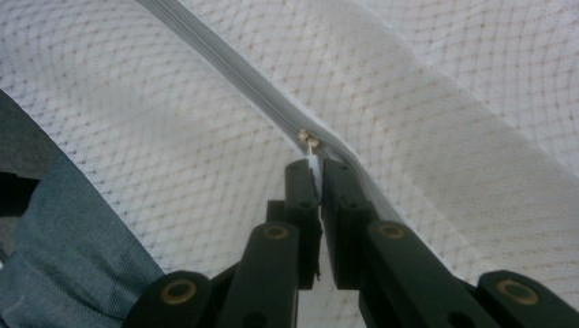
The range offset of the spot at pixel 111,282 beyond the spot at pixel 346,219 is 5.0 inches.
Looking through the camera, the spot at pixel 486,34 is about 5.4 inches away.
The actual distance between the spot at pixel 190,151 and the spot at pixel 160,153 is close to 0.7 inches.
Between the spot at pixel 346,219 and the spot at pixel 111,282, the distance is 7.8 inches.
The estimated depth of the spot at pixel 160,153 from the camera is 6.1 inches.
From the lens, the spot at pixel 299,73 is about 5.8 inches away.
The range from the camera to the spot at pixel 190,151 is 6.0 inches.
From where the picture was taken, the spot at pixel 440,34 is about 5.5 inches away.
